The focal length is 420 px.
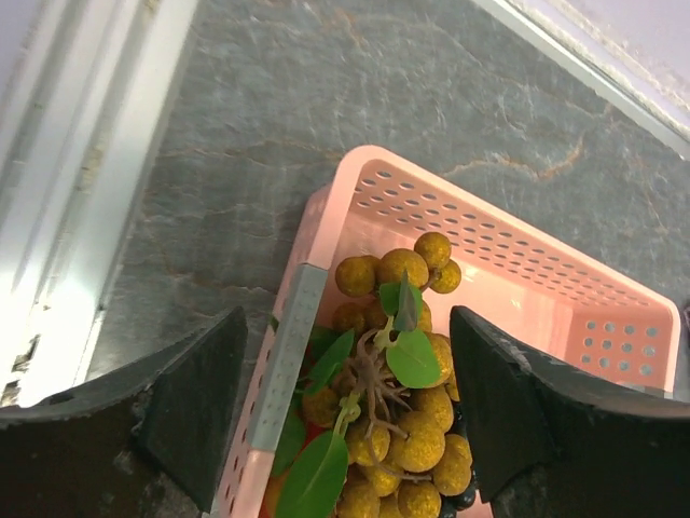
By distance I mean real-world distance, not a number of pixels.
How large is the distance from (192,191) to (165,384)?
178mm

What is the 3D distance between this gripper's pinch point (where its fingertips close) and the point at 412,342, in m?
0.05

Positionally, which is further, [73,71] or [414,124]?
[414,124]

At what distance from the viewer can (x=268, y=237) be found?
26.0 centimetres

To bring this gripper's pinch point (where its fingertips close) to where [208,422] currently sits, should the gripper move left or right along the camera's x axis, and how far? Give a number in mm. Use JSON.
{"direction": "left", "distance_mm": 35}

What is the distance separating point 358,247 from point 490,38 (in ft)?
0.73

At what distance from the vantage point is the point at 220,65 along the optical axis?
0.823ft

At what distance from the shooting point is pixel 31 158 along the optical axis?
207 millimetres

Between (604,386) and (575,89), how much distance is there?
0.41 m

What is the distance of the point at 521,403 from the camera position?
0.279 ft

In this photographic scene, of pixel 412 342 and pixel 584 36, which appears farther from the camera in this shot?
pixel 584 36

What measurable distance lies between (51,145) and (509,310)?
0.33 meters

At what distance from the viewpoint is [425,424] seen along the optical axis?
0.20m

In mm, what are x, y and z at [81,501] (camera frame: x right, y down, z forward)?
(-40, 36, 61)

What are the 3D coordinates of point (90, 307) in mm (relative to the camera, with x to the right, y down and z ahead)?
(-136, 25, 217)

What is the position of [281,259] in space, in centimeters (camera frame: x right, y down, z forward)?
(-4.3, 0.1, 26.3)

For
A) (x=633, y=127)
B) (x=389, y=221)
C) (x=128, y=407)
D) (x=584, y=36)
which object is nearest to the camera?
(x=128, y=407)

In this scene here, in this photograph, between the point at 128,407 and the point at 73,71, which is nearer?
the point at 128,407

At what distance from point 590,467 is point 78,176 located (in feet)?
0.81

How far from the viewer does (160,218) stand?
0.23 m

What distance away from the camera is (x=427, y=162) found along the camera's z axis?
317 millimetres

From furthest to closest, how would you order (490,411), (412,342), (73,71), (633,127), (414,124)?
(633,127) > (414,124) > (73,71) > (412,342) > (490,411)

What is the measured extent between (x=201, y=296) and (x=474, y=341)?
0.570 feet

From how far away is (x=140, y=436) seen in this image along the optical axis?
7.4 cm

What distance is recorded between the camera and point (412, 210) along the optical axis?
25.5 cm

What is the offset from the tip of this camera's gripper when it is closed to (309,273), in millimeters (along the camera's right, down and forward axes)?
(-16, -13, 34)

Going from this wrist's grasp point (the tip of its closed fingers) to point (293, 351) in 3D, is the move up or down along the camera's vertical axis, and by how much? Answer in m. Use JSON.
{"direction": "down", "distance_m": 0.020}
